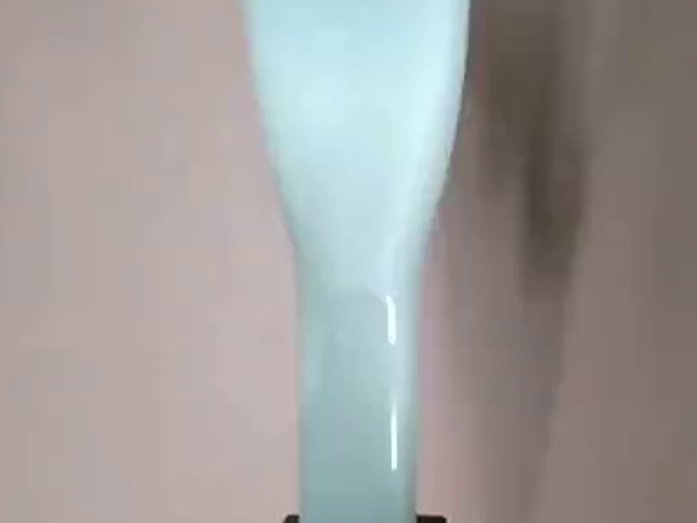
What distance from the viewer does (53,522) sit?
0.36 m

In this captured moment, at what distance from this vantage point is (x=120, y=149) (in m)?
0.30

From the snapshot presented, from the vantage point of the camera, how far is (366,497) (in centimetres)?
13.1

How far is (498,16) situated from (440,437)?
0.18 metres

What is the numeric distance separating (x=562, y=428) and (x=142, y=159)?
0.705 ft

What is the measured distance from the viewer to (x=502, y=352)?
0.952 ft

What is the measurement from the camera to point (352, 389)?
13.1cm

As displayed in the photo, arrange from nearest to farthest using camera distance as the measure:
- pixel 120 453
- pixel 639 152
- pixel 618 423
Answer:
pixel 639 152 < pixel 618 423 < pixel 120 453

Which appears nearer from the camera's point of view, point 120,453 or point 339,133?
point 339,133

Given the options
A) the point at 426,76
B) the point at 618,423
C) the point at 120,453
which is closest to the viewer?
the point at 426,76

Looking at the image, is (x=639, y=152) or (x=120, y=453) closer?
(x=639, y=152)

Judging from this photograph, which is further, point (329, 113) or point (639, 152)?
point (639, 152)

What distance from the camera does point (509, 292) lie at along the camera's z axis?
11.14 inches

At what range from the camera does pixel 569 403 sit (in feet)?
0.95

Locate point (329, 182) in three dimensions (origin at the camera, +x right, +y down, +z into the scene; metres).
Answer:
(-0.003, -0.014, 0.129)

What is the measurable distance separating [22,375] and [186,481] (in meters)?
0.09

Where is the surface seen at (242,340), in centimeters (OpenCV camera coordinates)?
(-4.7, 3.6, 31.2)

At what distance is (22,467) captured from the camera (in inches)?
13.90

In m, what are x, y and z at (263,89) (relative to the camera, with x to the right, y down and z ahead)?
(-0.015, -0.031, 0.131)

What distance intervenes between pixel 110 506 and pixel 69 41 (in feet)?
0.72

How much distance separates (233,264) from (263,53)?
182 mm

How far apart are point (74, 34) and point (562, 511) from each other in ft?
0.96

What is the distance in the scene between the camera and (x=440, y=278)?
0.942 ft
